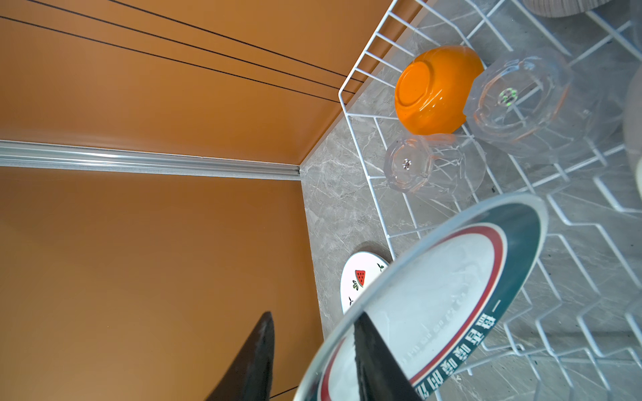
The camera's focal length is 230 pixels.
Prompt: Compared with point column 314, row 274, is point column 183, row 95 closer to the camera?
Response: yes

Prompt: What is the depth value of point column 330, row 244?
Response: around 24.2 in

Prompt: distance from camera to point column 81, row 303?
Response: around 19.7 in

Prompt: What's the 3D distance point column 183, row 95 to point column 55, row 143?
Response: around 14.5 in

